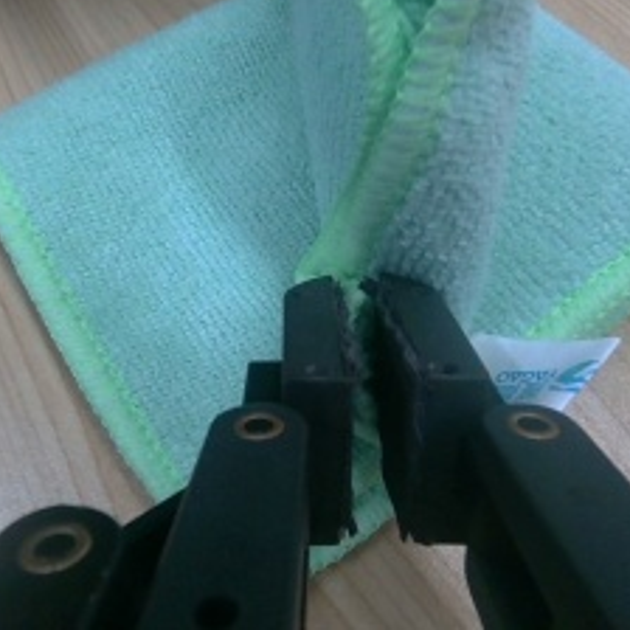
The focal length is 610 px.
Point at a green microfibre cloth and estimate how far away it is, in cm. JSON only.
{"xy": [164, 175], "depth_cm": 12.8}
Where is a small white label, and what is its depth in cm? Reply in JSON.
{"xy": [541, 369], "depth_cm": 8.6}
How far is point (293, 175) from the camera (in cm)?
12.1
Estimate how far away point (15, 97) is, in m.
0.17
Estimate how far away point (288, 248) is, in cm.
11.2
